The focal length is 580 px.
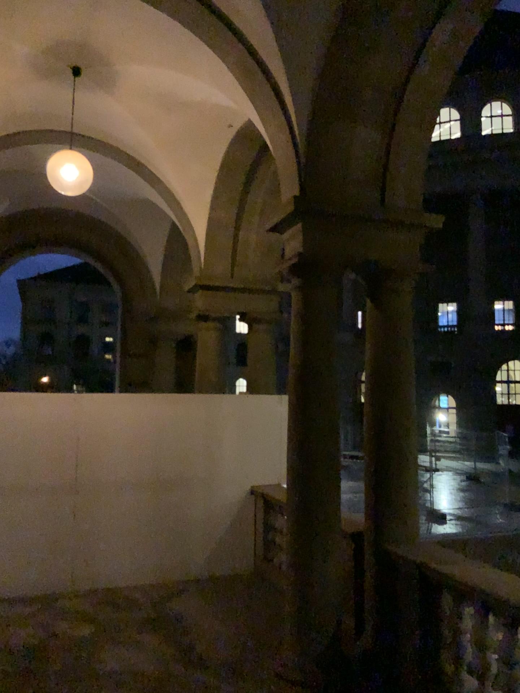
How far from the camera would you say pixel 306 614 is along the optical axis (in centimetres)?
408

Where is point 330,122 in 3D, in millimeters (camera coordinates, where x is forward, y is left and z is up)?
(4273, -527, 1602)

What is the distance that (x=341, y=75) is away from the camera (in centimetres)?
416

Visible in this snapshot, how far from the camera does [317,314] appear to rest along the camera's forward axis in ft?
14.2

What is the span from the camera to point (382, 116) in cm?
441

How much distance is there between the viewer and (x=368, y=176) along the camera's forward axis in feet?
14.8

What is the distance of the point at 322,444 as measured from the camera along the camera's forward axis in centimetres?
420

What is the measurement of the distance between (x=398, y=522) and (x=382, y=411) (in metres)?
0.84

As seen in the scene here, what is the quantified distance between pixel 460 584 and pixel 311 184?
2.89 meters

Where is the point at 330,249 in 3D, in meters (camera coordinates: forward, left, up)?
(4.36, -0.54, 0.68)

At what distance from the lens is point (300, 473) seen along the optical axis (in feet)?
13.7

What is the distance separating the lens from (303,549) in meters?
4.12

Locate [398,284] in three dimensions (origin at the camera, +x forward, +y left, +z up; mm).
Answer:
(4520, -1086, 427)

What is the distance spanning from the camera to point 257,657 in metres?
4.44
